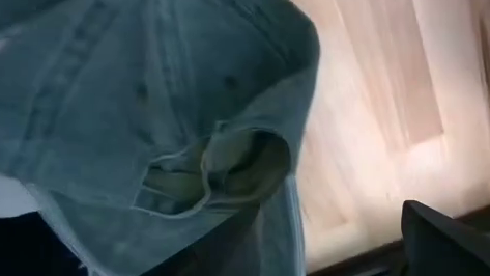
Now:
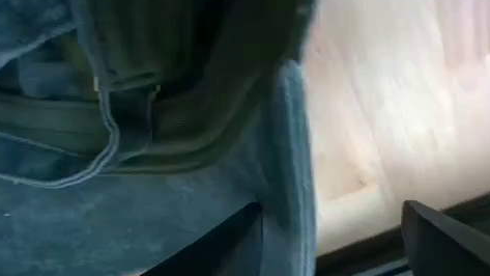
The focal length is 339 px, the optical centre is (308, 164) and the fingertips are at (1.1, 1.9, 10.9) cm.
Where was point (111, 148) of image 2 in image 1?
[206, 198]
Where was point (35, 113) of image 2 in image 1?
[167, 179]
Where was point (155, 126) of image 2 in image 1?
[226, 188]
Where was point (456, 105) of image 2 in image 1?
[399, 175]
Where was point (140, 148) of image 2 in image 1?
[218, 199]
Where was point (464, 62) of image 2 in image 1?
[399, 150]
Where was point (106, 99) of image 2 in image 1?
[206, 173]
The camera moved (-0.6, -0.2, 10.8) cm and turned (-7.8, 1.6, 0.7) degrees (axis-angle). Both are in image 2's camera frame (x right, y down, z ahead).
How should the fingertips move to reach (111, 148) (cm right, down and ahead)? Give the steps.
Same point in image 1: (206, 198)
Lens distortion: small
With the camera's turn undone = (206, 198) rotated by (7.8, -1.6, -0.7) degrees = (196, 153)
Parallax in x = 196 - 111 = 85 px
Pixels from centre = 196 - 308 = -112 px
Depth = (focal length * move right - pixels from centre * move ahead) / parallax = (339 * (-0.6) - (-112) * 10.8) / 85 = (-203.4 - (-1209.6)) / 85 = 1006.2 / 85 = 11.8 cm
Right of the camera = (x - centre x) * depth / focal length = (111 - 308) * 11.8 / 339 = -6.9 cm
Down from the camera = (y - centre y) * depth / focal length = (148 - 164) * 11.8 / 339 = -0.6 cm
From the fingertips = (right, down, depth) - fingertips = (-6.9, -0.6, 11.8) - (1.1, 1.9, 10.9) = (-8.0, -2.5, 0.9) cm
Between the fingers? no
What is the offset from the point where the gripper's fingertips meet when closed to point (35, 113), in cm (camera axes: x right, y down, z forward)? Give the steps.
Same point in image 1: (167, 179)
Lens distortion: small
With the camera's turn undone = (167, 179) rotated by (7.8, -1.6, -0.7) degrees = (155, 134)
Parallax in x = 155 - 35 = 120 px
Pixels from centre = 155 - 308 = -153 px
Depth = (focal length * move right - pixels from centre * move ahead) / parallax = (339 * (-0.6) - (-153) * 10.8) / 120 = (-203.4 - (-1652.4)) / 120 = 1449 / 120 = 12.1 cm
Right of the camera ≈ -9.9 cm
Down from the camera ≈ -1.8 cm
From the fingertips = (right, down, depth) - fingertips = (-9.9, -1.8, 12.1) - (1.1, 1.9, 10.9) = (-11.0, -3.7, 1.2) cm
Between the fingers? no
